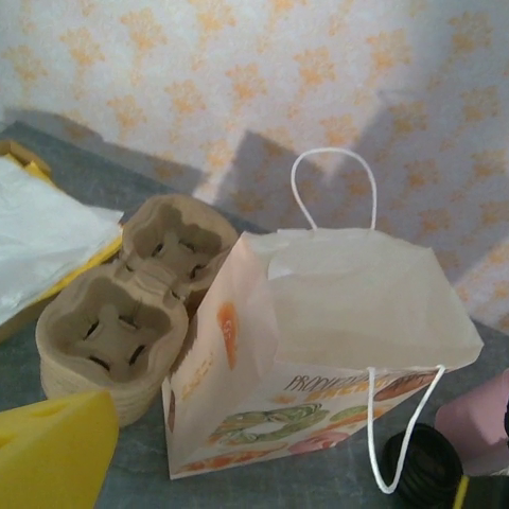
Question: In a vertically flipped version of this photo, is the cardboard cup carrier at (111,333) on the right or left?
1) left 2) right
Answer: 1

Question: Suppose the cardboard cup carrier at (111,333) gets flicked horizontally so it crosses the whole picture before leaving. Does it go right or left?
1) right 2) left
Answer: 1

